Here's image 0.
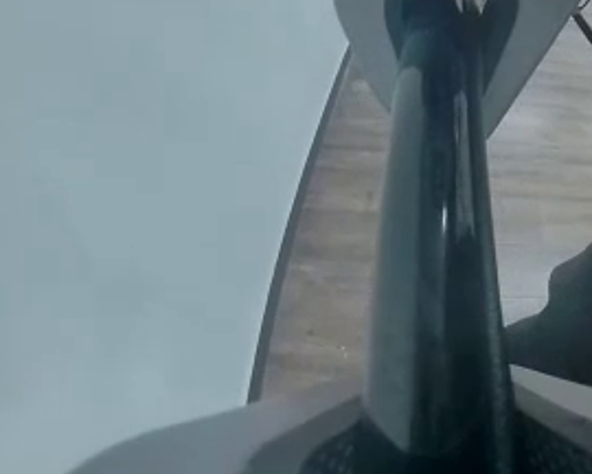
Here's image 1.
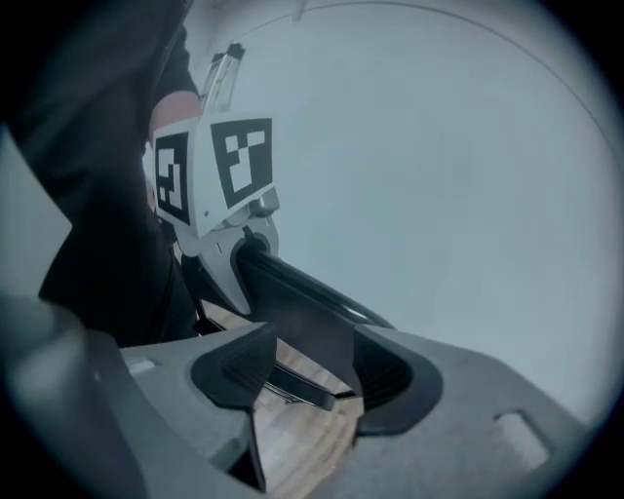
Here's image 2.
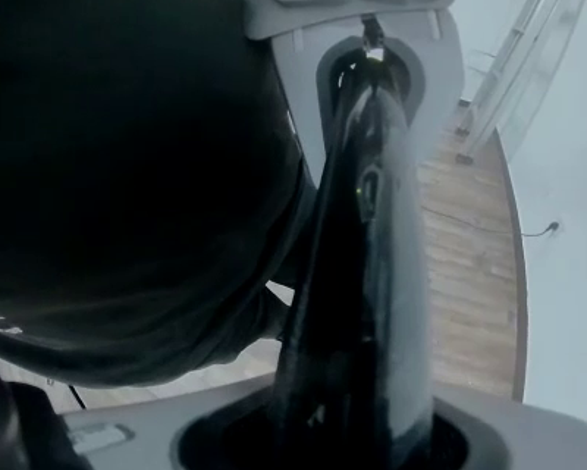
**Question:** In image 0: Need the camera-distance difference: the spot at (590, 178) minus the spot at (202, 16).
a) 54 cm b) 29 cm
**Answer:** b

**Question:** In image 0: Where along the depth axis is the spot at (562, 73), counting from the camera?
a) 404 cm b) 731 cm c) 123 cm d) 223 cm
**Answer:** c

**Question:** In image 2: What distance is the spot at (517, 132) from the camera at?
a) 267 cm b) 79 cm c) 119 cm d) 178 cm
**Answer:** c

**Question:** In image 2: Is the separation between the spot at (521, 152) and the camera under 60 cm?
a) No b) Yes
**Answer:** a

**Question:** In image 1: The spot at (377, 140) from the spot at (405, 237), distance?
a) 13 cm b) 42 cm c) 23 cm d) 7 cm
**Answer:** b

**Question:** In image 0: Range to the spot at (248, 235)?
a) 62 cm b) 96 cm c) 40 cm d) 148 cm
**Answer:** b

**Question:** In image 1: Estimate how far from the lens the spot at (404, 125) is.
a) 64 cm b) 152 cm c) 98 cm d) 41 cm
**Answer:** d

